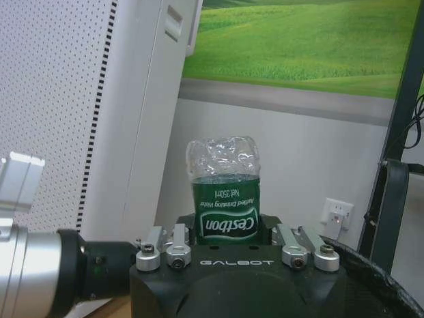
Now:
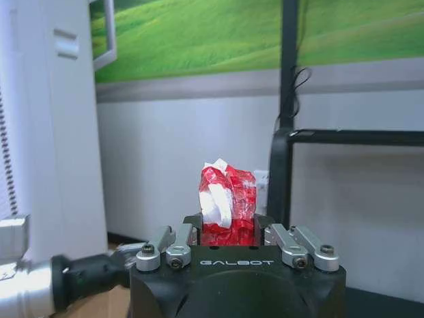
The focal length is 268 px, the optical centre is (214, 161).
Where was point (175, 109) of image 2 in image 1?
[247, 117]
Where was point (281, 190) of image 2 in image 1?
[398, 224]
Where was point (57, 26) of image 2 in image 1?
[171, 3]
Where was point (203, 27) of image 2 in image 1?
[299, 41]
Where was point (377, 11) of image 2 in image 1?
out of view
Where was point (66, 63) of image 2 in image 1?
[168, 44]
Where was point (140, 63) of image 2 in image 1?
[219, 64]
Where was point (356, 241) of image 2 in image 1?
out of view
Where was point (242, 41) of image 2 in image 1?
[341, 62]
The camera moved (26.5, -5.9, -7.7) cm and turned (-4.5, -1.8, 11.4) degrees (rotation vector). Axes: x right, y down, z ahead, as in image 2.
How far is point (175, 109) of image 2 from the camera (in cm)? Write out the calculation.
Match in image 1: (247, 117)
Lens distortion: small
Corrected for the turn = (247, 117) rotated by (4.5, 1.8, -11.4) degrees = (244, 88)
Disparity in x = 244 - 175 = 69 px
Pixels from centre = 244 - 214 = 30 px
Depth = (focal length × move right - pixels from centre × move ahead) / disparity = (268 × 26.5 - 30 × (-7.7)) / 69 = (7102 - (-231)) / 69 = 7333 / 69 = 106.3 cm
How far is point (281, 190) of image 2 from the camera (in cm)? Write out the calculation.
Match in image 1: (398, 224)
Lens distortion: small
Corrected for the turn = (398, 224) rotated by (4.5, 1.8, -11.4) degrees = (416, 165)
Disparity in x = 416 - 281 = 135 px
Pixels from centre = 416 - 214 = 202 px
Depth = (focal length × move right - pixels from centre × move ahead) / disparity = (268 × 26.5 - 202 × (-7.7)) / 135 = (7102 - (-1555.4)) / 135 = 8657.4 / 135 = 64.1 cm
